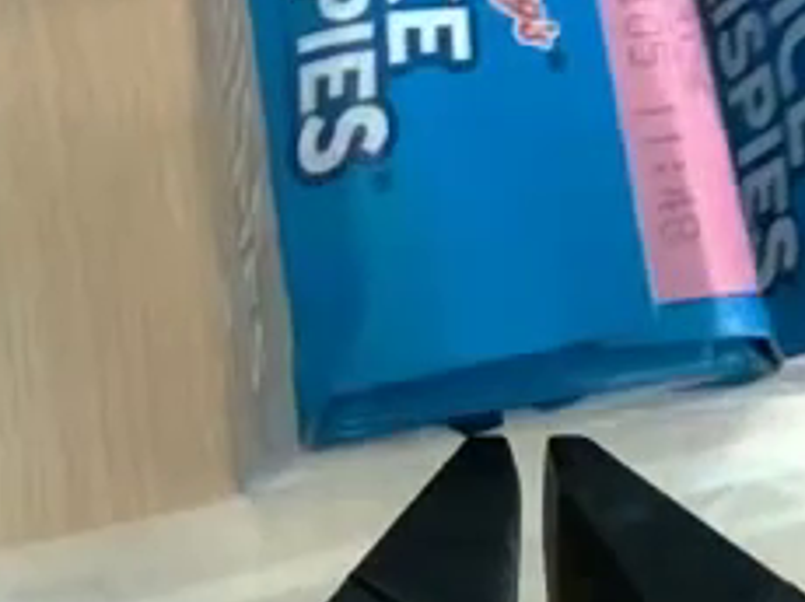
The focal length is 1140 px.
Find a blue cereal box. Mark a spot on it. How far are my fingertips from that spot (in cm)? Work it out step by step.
Where the fingertips would meet: at (551, 501), depth ≈ 10.9 cm
Blue cereal box: at (512, 246), depth ≈ 9.0 cm
Ahead = object depth - fingertip depth = 9.0 - 10.9 = -1.9 cm
Right of the fingertips ≈ -0.5 cm
Down from the fingertips ≈ -2.3 cm
Total distance = sqrt(ahead^2 + right^2 + down^2) = sqrt((-1.9)^2 + (-0.5)^2 + (-2.3)^2) = 3.0 cm
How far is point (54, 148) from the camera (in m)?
0.21
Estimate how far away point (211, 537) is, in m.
0.20
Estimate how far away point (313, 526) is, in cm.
20.4
